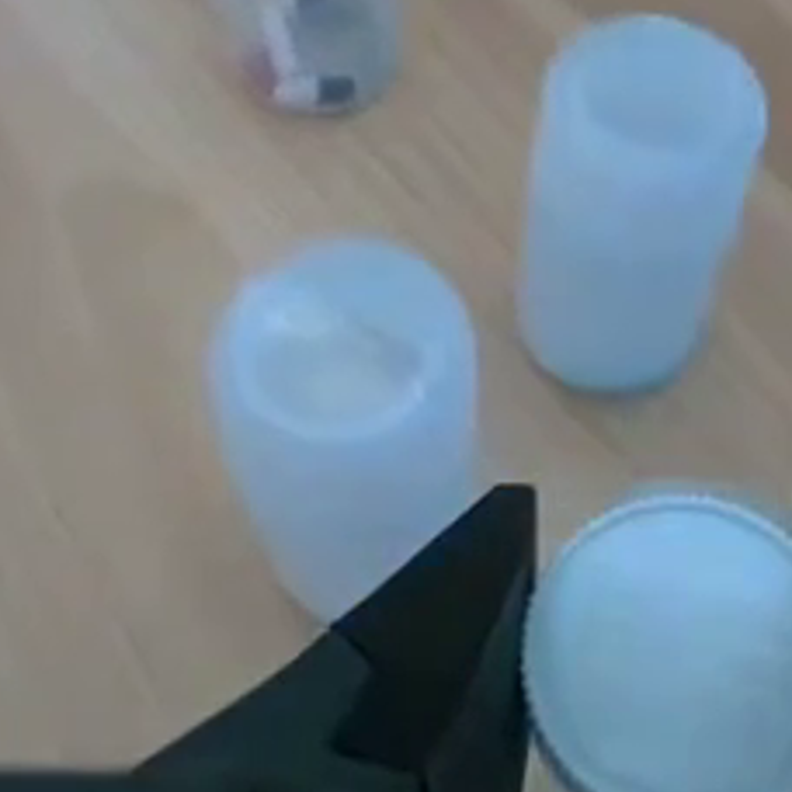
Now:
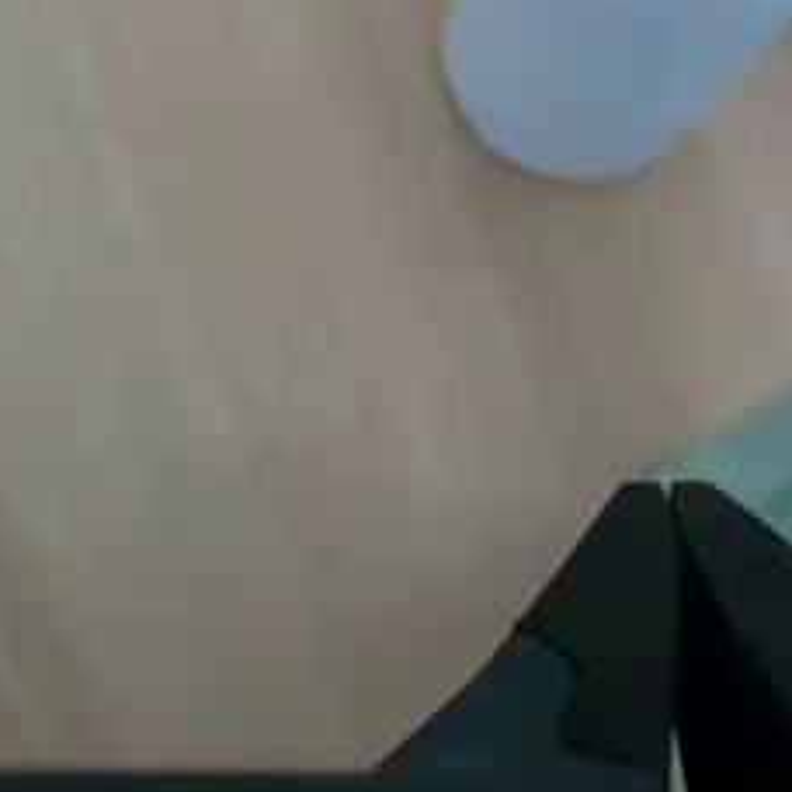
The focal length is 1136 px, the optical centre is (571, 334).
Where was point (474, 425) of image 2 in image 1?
out of view
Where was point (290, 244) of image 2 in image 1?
[171, 736]
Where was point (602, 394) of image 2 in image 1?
hidden
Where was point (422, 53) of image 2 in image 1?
[251, 547]
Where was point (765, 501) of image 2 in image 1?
on the gripper
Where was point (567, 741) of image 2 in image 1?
on the gripper
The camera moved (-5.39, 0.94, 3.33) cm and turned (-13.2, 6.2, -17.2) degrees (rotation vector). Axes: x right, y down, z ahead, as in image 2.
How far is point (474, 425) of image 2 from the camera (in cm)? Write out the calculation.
Match in image 1: out of view, so can't triangulate
Depth ≈ 13.4 cm
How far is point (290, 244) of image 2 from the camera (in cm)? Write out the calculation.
Match in image 1: (171, 736)
Lens distortion: small
Corrected for the turn = (171, 736) rotated by (13.2, -6.2, 17.2) degrees = (-17, 322)
Shift in x = -17 − 290 = -307 px
Pixels from centre = -17 − 571 = -588 px
Depth = (focal length × move right − pixels from centre × move ahead) ÷ shift = (1136 × (-5.39) − (-588) × 3.33) ÷ (-307) = (-6123.04 − (-1958.04)) ÷ (-307) = -4165 ÷ (-307) = 13.6 cm
